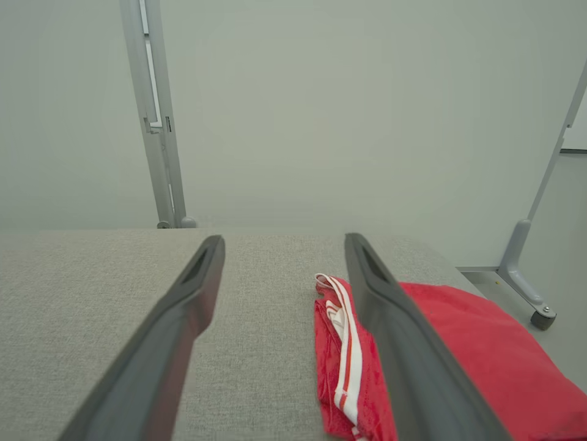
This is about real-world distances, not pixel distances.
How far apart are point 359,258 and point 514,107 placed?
87.3cm

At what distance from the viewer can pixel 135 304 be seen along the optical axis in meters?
0.304

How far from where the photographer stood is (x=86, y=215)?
0.761 m

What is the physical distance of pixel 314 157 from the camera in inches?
30.04

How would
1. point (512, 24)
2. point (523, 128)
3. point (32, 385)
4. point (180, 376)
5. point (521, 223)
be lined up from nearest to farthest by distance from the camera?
point (180, 376), point (32, 385), point (512, 24), point (523, 128), point (521, 223)

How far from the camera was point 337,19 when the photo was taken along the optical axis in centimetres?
63.0

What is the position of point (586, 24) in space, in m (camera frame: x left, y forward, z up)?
(-0.650, 0.662, 0.435)

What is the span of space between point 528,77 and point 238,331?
2.801 ft

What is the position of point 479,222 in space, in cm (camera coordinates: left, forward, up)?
(-52.7, 88.7, -0.4)

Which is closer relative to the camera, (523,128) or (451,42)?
(451,42)

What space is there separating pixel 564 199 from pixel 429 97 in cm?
165.7

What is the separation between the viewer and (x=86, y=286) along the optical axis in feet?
1.065

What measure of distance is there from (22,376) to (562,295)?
4.382ft

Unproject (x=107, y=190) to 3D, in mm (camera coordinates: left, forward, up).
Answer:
(478, 739, 76)

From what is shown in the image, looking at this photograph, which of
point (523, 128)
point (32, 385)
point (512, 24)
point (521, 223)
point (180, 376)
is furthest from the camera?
point (521, 223)

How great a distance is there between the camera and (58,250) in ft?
1.296

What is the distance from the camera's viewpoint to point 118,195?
0.748 meters

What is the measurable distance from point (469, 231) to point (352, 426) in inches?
33.01

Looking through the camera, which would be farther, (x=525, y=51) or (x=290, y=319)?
(x=525, y=51)

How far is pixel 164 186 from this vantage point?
754 millimetres

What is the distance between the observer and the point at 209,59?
0.643 meters

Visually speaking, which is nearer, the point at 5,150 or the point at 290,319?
the point at 290,319

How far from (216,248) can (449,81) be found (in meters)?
0.789
